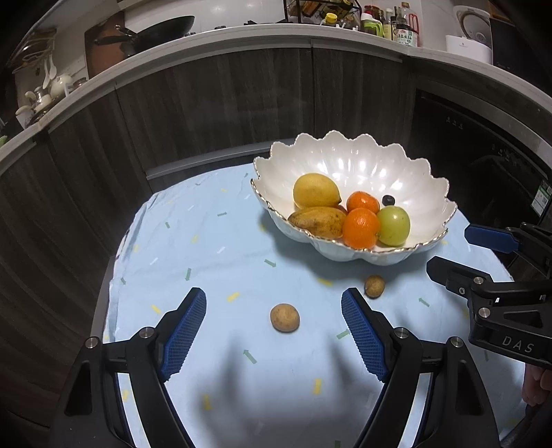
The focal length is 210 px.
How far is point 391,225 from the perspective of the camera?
0.213 meters

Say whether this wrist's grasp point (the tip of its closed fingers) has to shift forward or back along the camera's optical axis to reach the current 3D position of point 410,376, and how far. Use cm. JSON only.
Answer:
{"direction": "back", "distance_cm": 8.2}

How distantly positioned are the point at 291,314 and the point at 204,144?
0.590 meters

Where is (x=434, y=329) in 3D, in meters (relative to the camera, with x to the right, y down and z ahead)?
(0.170, 0.100, 0.158)

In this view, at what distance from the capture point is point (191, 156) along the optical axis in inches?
24.02

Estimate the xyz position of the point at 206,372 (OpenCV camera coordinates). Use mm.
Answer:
(-61, 125, 156)

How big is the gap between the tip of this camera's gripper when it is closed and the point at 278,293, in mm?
89

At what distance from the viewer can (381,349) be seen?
66mm

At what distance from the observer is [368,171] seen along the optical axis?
342mm

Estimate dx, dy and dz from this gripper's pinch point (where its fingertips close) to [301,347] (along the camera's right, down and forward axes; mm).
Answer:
(26, 68, 43)

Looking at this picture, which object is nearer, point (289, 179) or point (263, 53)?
point (289, 179)

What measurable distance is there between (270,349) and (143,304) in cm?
15.5

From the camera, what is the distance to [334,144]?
0.354 m

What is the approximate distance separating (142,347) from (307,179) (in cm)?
24.4

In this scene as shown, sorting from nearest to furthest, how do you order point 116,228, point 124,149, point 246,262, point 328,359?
point 328,359, point 246,262, point 124,149, point 116,228

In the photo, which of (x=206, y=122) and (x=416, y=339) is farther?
(x=206, y=122)

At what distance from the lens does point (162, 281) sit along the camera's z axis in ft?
0.750

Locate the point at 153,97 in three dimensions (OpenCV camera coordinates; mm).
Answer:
(-344, -394, 443)

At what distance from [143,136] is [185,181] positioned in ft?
1.036

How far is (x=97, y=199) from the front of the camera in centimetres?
59.9

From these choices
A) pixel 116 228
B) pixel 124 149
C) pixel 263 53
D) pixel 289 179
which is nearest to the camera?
pixel 289 179

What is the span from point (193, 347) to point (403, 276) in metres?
0.239

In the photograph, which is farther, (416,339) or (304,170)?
(304,170)

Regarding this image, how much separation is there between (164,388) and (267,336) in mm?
145

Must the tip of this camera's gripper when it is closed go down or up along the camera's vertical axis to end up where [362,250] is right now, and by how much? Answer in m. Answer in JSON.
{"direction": "up", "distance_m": 0.021}

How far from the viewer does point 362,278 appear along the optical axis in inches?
8.61

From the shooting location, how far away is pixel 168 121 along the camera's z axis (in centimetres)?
50.9
